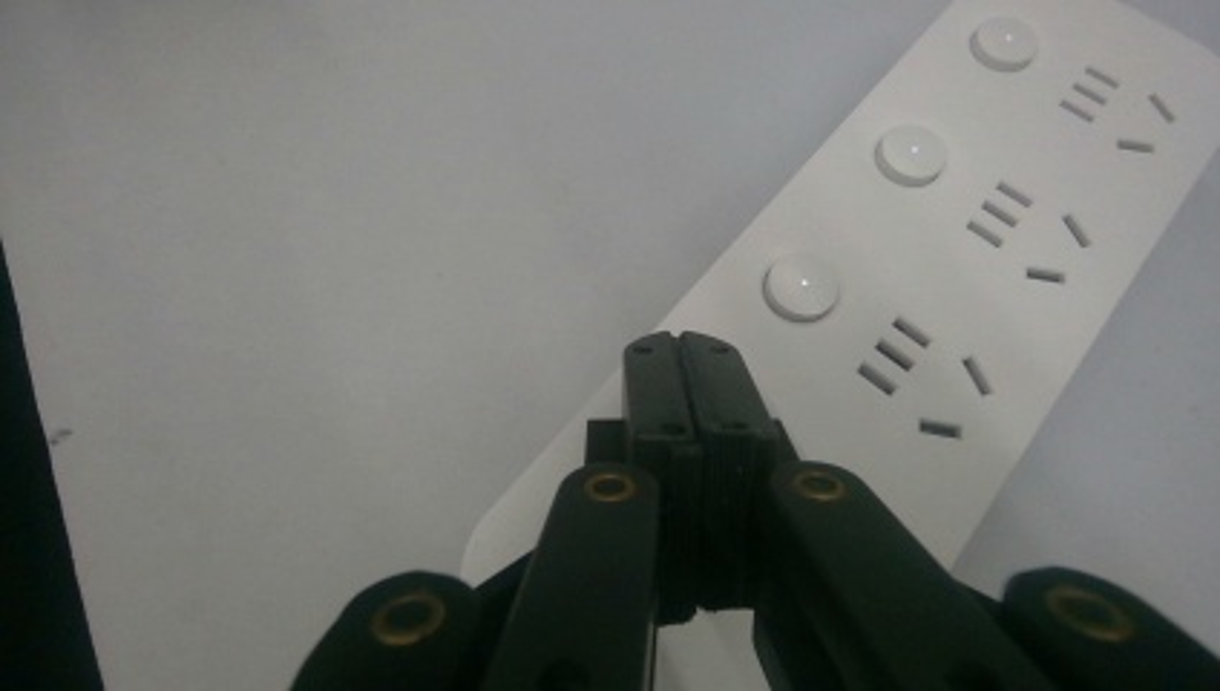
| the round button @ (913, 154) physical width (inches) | 0.5 |
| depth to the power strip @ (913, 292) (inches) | 4.9 |
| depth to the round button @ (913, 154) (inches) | 5.3 |
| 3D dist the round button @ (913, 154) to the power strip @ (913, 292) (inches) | 1.3 |
